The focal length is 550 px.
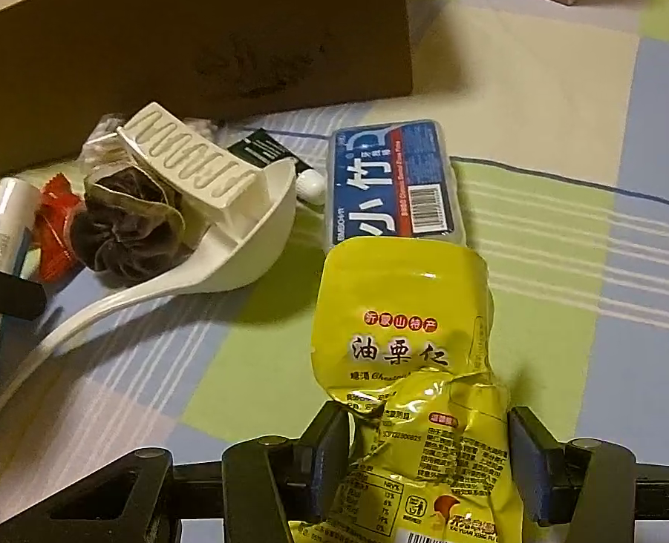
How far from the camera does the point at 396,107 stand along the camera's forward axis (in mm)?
316

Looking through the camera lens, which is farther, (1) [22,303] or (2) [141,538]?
(1) [22,303]

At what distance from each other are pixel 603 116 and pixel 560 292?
0.13m

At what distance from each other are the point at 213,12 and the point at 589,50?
244 millimetres

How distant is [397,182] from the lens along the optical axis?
234 mm

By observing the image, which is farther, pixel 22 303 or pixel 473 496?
pixel 22 303

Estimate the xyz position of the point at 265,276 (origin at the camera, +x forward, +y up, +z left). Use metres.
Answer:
(0.255, -0.002, 0.032)

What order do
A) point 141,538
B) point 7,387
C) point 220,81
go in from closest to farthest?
point 141,538
point 7,387
point 220,81

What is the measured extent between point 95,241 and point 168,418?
96mm

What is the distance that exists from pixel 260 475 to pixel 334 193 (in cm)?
16.5

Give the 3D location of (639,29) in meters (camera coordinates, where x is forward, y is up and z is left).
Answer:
(0.338, 0.184, -0.218)

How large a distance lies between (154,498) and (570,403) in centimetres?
16.1

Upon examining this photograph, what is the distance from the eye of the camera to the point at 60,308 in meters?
0.27

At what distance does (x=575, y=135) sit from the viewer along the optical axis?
0.28 m

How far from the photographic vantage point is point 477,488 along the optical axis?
0.384ft

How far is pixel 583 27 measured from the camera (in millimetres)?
347

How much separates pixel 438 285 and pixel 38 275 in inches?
9.86

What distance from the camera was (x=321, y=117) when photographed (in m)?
0.32

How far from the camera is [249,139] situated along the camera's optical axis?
318 millimetres

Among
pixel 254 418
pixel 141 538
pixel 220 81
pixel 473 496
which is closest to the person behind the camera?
pixel 141 538

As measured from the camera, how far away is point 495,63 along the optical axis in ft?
1.08

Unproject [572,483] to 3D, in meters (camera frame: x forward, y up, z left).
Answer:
(0.088, -0.038, -0.042)
